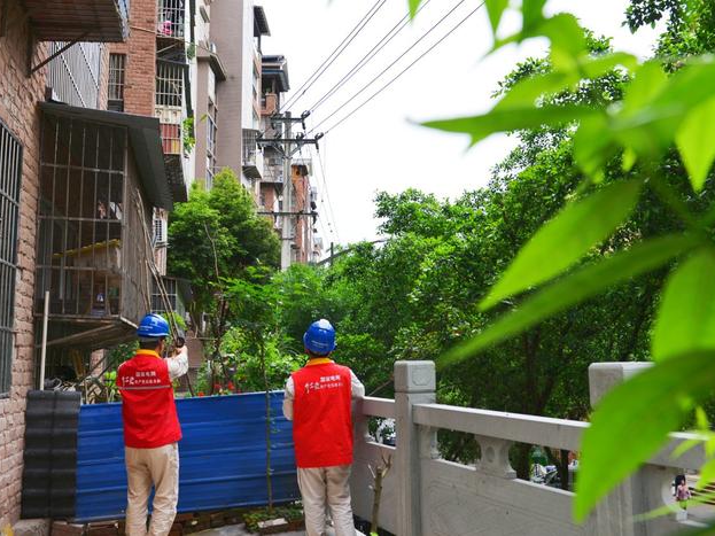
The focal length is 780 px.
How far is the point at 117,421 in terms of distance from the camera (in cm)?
717

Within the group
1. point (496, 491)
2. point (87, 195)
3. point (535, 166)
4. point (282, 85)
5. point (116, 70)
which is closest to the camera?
point (496, 491)

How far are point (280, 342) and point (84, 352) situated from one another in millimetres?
3213

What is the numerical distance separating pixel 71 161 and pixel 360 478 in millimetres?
4438

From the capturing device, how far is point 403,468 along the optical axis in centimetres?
590

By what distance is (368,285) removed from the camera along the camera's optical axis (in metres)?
16.8

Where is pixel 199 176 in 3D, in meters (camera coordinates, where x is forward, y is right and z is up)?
(36.25, -7.33, 4.25)

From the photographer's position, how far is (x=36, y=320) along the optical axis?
24.6 feet

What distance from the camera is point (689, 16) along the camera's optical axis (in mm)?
8161

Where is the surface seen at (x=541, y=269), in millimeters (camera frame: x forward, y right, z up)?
(370, 87, -1)

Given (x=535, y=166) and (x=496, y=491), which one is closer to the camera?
(x=496, y=491)

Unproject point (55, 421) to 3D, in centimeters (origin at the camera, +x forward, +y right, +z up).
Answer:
(717, -276, -141)

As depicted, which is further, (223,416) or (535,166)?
(535,166)

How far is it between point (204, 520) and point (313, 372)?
83.6 inches

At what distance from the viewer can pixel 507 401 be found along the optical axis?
1220cm

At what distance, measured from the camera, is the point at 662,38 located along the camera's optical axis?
939cm

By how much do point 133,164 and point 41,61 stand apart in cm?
217

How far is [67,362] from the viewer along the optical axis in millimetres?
10010

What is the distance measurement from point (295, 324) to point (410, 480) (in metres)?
18.6

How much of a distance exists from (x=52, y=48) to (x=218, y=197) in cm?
2495

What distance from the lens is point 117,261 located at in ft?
26.2

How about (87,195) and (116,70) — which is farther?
(116,70)

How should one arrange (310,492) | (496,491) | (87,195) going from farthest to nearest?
1. (87,195)
2. (310,492)
3. (496,491)
